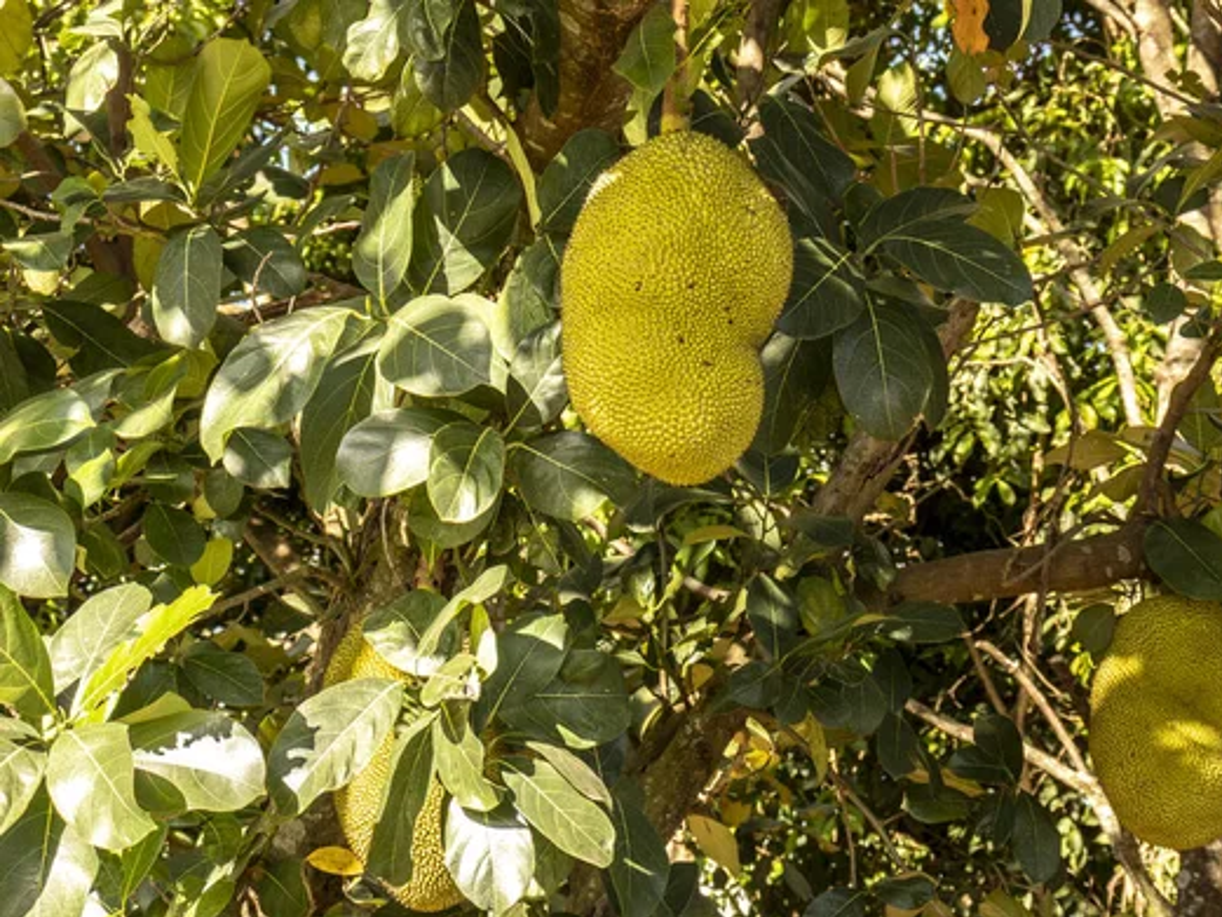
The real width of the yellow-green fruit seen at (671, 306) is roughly 0.20 metres.
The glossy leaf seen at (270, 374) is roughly 0.08 metres across.
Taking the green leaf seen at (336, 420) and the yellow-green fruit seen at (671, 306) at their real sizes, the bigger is the yellow-green fruit.
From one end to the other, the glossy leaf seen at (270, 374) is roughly 0.19 metres.
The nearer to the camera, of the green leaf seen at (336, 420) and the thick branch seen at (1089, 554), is the green leaf.
